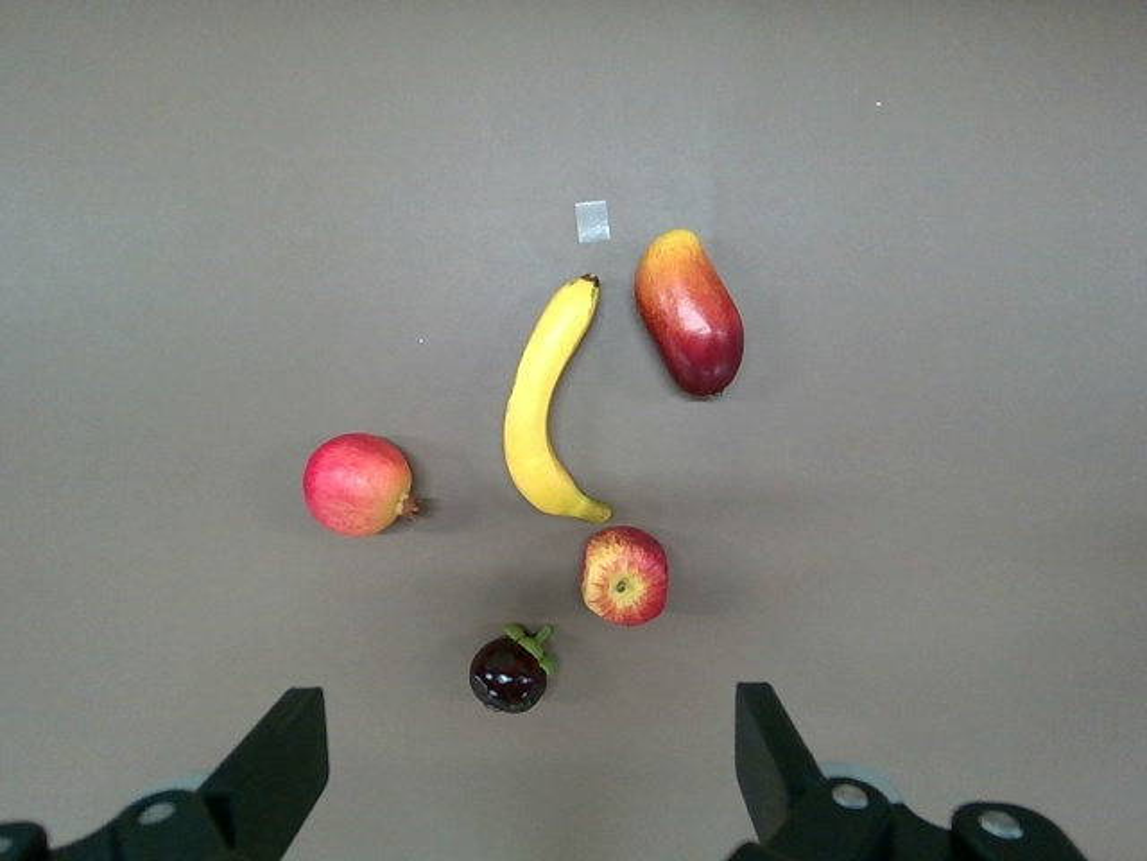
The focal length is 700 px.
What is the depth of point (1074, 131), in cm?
51.1
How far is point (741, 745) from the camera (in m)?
0.14
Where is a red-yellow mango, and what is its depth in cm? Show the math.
Location: (692, 311)
Endpoints: (652, 244), (727, 386)
Apparent size = √((727 − 652)² + (386 − 244)²) = 161 px
True size ≈ 11.6 cm
Depth = focal length × true size / apparent size = 700 × 11.6 / 161 = 50.4 cm
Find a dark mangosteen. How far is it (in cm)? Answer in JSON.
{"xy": [513, 671], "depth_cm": 53.3}
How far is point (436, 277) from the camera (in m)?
0.54
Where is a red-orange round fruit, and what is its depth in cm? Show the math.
Location: (357, 485)
Endpoints: (306, 496), (412, 473)
Apparent size = √((412 − 306)² + (496 − 473)²) = 108 px
True size ≈ 7.7 cm
Depth = focal length × true size / apparent size = 700 × 7.7 / 108 = 49.9 cm
